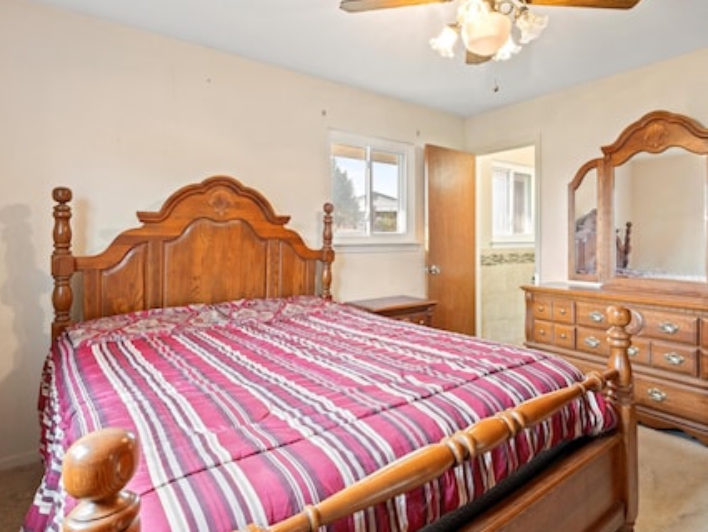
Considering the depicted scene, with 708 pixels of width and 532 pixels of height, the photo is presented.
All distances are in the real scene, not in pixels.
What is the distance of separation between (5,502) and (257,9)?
9.14ft

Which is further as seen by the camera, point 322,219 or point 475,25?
point 322,219

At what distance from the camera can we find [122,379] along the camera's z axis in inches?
64.2

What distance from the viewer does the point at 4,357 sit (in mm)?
2563

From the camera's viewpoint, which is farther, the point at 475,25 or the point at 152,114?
the point at 152,114

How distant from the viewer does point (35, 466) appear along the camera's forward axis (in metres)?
2.64

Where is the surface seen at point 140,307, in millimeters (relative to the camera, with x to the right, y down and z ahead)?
(-1226, 232, 2709)

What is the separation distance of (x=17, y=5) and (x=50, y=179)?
94cm

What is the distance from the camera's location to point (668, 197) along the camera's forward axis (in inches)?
110

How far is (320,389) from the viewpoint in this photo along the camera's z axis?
144 cm

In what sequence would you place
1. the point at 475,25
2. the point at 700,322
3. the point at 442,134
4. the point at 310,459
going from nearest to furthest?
the point at 310,459
the point at 475,25
the point at 700,322
the point at 442,134

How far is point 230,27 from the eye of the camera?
269 cm

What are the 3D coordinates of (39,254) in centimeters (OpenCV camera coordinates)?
(-171, -8, 260)

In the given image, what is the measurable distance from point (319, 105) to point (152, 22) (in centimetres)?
124

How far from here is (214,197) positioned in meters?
2.94

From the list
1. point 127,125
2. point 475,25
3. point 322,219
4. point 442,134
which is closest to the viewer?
point 475,25

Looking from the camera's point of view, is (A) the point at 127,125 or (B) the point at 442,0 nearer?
(B) the point at 442,0

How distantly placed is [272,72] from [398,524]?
3139 mm

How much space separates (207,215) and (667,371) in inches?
122

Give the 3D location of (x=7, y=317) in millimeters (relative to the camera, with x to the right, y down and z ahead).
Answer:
(-1830, 263, 2561)

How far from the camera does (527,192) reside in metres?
5.14

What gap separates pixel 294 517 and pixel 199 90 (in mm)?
2888

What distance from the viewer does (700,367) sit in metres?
2.38
